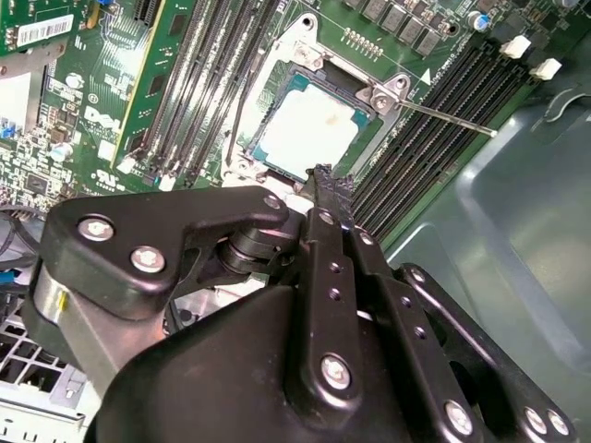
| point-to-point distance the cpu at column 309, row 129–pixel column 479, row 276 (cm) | 11 |
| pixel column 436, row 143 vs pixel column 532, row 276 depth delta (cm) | 5 |
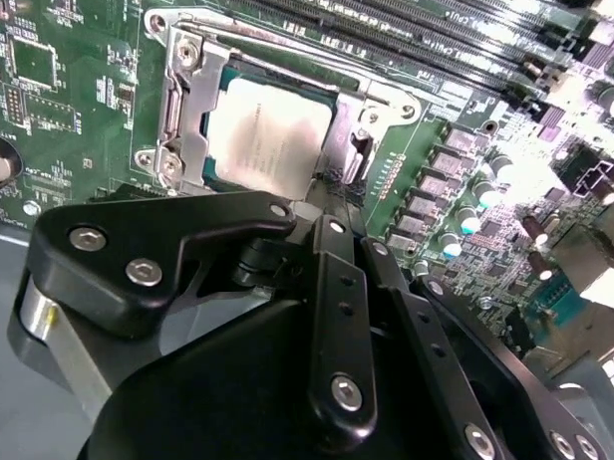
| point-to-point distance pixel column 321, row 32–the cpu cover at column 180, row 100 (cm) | 6 |
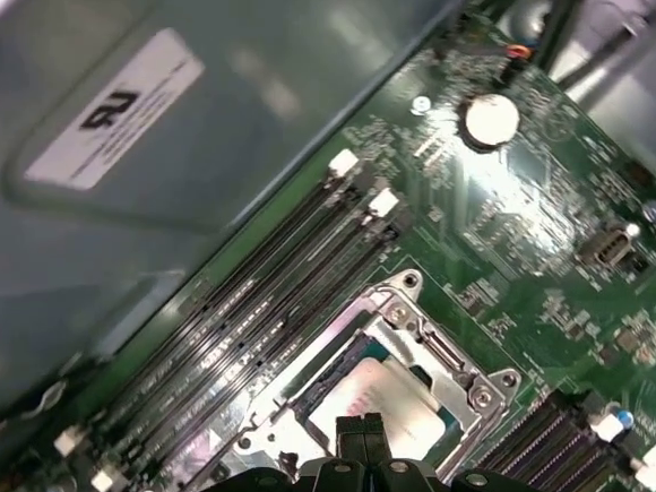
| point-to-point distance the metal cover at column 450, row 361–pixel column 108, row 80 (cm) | 15 |
